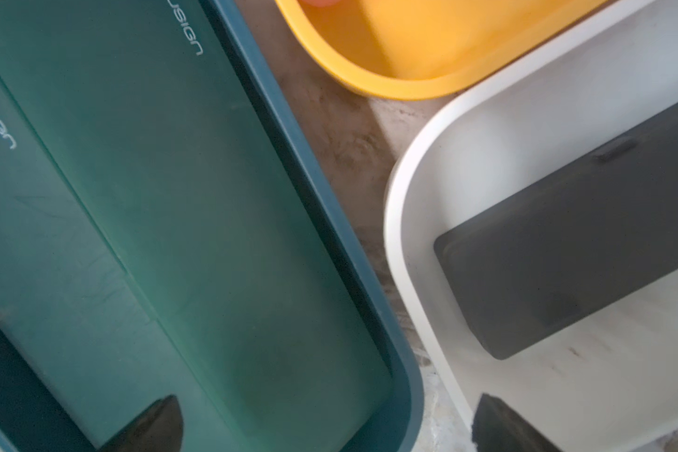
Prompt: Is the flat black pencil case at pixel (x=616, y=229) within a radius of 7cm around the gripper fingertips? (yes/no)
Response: no

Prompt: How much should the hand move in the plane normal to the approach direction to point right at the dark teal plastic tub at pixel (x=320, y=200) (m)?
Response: The gripper should go 0.004m left and 0.048m up.

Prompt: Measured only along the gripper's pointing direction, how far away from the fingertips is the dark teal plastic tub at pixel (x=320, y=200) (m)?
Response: Estimated 0.045m.

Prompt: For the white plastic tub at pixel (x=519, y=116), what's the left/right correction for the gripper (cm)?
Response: 10.2cm right, approximately.

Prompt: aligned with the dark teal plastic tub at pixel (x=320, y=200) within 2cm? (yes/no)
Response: no

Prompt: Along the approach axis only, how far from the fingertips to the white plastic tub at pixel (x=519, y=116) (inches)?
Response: That'd be 4.7in.

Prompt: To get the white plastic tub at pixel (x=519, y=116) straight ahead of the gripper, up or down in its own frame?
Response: Move the gripper up.

